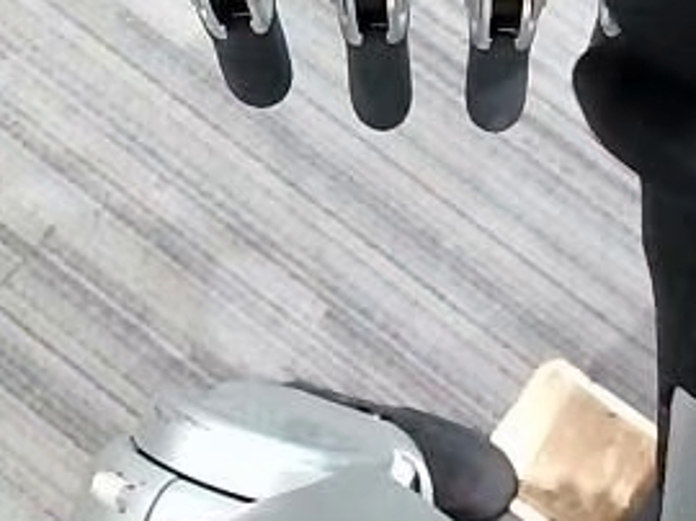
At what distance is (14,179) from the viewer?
0.628m

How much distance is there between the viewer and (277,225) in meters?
0.599

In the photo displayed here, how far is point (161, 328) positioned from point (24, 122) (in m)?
0.193

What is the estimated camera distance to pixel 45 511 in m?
0.568

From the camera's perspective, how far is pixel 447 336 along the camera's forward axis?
563mm

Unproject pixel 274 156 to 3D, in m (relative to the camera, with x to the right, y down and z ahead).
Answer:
(-0.053, -0.079, 0.613)

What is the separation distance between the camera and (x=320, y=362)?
22.38 inches

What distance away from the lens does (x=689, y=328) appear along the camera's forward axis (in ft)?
0.204

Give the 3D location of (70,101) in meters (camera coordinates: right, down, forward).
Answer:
(-0.207, -0.119, 0.639)

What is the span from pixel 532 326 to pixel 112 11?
1.342 ft

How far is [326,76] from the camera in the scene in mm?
625

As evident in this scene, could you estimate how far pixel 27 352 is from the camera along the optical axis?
1.955 feet

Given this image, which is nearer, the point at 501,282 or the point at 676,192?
the point at 676,192

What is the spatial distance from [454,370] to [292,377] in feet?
0.386

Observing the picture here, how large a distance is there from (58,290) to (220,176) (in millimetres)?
143

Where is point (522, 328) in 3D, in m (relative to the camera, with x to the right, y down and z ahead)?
(0.129, 0.050, 0.558)

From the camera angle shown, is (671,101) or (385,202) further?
(385,202)

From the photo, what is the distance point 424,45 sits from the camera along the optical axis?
0.619m

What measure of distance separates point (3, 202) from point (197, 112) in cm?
15.6

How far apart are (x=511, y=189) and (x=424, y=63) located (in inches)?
4.83

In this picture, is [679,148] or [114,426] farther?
[114,426]
